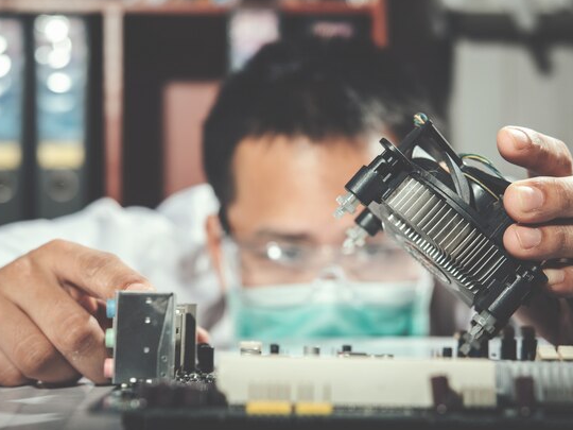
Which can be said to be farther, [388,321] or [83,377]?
[388,321]

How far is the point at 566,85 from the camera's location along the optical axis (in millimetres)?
2305

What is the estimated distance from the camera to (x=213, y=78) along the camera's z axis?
243cm

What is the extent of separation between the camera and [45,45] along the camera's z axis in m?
2.08

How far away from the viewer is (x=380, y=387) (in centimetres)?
49

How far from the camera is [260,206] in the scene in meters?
1.54

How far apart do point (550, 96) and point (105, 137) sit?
4.55 ft

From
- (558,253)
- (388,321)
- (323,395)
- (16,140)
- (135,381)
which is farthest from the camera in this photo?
(16,140)

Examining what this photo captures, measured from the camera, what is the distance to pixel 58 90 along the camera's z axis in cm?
207

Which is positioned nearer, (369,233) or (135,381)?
(135,381)

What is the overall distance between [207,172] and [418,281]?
0.56 m

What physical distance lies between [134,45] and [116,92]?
0.89 ft

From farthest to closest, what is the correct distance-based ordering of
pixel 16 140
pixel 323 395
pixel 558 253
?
pixel 16 140 → pixel 558 253 → pixel 323 395

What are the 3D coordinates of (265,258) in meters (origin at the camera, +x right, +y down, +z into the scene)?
(-0.04, 0.09, 1.54)

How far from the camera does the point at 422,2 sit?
7.68 ft

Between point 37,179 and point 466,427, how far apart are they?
5.98 feet

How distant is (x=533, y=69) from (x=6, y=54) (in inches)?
62.8

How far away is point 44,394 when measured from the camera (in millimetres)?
727

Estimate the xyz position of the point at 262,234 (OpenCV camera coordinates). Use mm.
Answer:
(-51, 40, 1537)

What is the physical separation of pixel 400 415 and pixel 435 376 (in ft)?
0.13

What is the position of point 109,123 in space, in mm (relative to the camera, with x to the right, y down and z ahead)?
(-520, -269, 2139)

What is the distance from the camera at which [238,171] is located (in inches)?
63.0

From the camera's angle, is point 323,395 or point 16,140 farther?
point 16,140
